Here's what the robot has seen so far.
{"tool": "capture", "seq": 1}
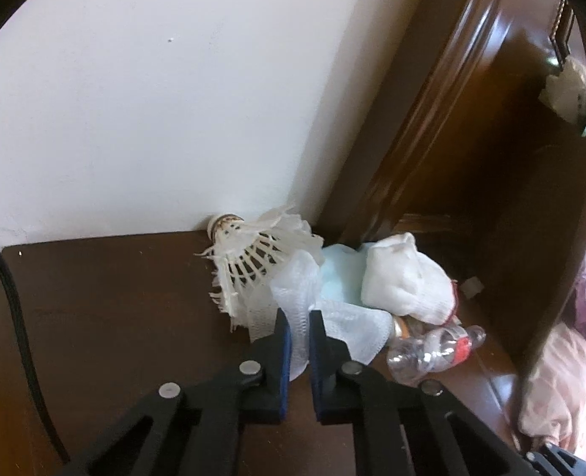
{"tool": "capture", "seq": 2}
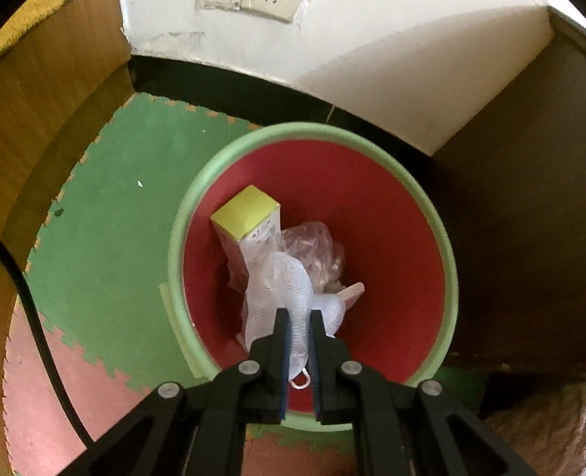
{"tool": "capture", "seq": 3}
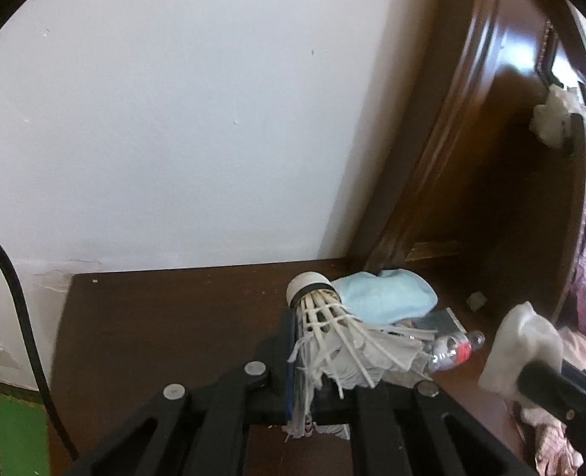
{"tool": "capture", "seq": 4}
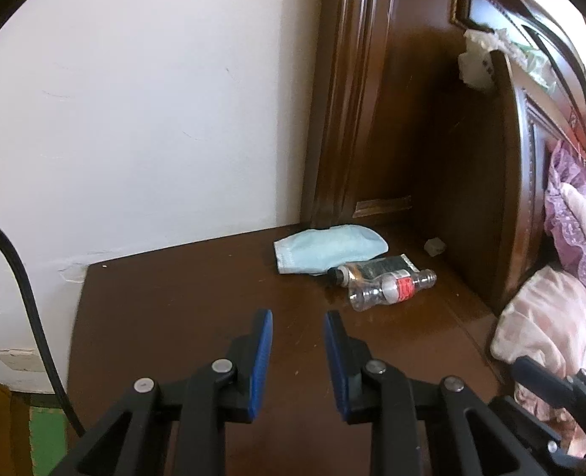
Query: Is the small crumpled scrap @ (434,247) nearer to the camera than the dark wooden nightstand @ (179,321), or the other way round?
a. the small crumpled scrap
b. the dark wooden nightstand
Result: b. the dark wooden nightstand
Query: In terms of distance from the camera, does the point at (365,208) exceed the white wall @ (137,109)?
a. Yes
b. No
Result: a. Yes
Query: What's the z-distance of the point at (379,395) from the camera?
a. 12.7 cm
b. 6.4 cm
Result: b. 6.4 cm
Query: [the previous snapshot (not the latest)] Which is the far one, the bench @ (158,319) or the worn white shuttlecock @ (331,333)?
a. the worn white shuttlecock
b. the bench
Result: b. the bench
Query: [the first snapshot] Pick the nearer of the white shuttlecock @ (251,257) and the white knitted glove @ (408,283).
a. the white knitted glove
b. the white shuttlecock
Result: b. the white shuttlecock
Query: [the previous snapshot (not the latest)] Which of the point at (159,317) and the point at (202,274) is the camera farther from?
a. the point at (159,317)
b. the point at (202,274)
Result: b. the point at (202,274)
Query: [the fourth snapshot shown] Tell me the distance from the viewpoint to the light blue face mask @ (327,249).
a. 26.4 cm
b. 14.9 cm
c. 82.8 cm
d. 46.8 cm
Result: a. 26.4 cm
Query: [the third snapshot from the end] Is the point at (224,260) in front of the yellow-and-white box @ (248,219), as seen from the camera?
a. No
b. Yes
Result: a. No
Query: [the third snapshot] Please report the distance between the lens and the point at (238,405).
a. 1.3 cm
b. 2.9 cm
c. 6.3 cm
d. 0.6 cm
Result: c. 6.3 cm
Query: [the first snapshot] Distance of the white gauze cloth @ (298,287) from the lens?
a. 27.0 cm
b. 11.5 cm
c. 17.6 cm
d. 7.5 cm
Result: b. 11.5 cm
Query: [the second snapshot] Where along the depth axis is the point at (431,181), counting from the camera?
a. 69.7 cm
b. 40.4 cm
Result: b. 40.4 cm
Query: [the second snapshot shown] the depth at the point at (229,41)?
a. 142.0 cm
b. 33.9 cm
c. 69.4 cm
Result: b. 33.9 cm
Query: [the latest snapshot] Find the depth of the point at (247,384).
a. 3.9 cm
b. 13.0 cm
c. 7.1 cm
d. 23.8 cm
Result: c. 7.1 cm
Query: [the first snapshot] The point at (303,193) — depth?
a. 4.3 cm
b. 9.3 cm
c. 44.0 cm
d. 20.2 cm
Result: d. 20.2 cm
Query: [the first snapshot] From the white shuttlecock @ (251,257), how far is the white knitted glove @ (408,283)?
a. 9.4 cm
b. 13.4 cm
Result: a. 9.4 cm
